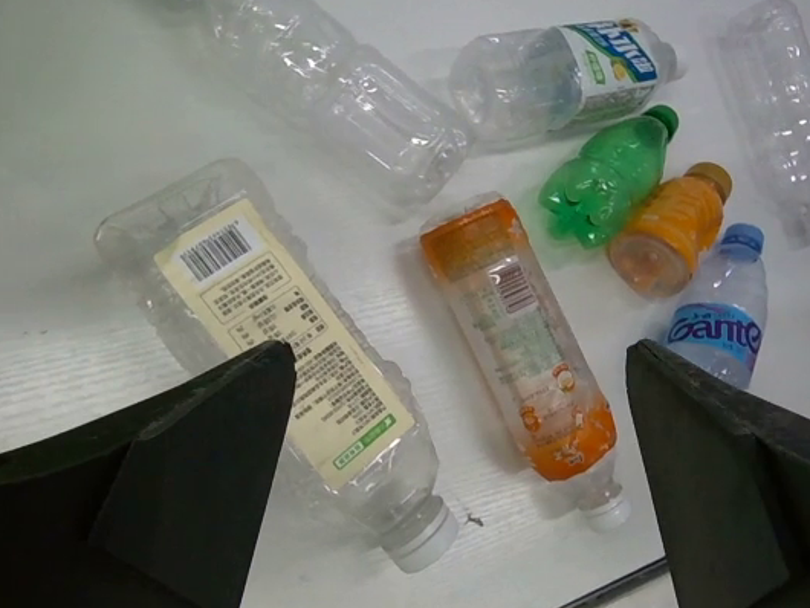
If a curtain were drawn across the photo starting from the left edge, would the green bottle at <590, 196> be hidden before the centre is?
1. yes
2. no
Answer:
2
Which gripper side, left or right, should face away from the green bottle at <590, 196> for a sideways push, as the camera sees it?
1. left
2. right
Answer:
1
